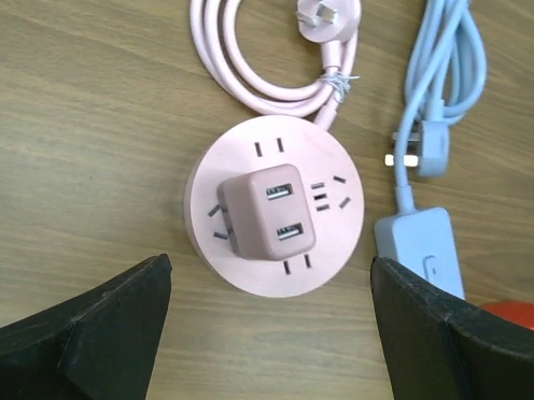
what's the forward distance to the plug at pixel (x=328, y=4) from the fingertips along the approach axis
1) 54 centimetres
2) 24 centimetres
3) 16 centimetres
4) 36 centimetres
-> 3
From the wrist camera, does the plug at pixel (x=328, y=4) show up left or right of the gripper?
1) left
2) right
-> 2
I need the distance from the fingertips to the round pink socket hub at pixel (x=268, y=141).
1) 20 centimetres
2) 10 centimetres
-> 2
